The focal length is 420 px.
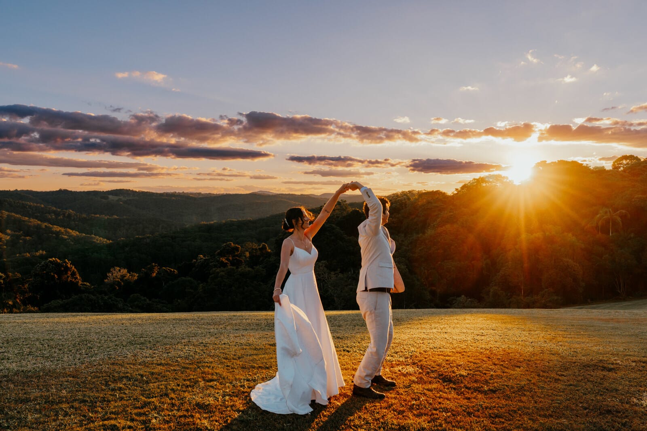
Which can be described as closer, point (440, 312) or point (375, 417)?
point (375, 417)

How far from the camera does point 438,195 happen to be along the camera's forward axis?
64.7 metres

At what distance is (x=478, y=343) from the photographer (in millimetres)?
10211

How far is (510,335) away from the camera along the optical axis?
11641 mm

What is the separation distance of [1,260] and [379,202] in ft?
223

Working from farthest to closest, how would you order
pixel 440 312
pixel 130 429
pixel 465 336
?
1. pixel 440 312
2. pixel 465 336
3. pixel 130 429

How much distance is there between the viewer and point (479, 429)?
515cm

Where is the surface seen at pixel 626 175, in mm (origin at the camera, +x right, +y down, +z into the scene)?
(45385, -5973, 63000)

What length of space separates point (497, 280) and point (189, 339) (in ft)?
123

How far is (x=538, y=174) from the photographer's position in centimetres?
6800

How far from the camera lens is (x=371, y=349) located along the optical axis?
582 cm

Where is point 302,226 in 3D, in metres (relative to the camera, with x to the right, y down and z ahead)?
(-0.31, 0.16, 6.18)

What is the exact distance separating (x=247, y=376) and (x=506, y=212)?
5047 centimetres

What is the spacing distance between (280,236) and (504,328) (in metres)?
36.6

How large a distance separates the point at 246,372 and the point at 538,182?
6567 centimetres

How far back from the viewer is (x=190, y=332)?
12.5 meters

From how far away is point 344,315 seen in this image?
698 inches

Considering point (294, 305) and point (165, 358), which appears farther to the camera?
point (165, 358)

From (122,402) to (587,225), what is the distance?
54702 mm

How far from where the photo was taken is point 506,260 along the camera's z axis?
140 feet

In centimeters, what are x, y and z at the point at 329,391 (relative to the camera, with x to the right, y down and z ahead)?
(9, 251, 598)

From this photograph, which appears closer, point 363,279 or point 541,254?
point 363,279

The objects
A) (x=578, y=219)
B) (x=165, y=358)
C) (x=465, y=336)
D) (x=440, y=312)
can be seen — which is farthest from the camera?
(x=578, y=219)
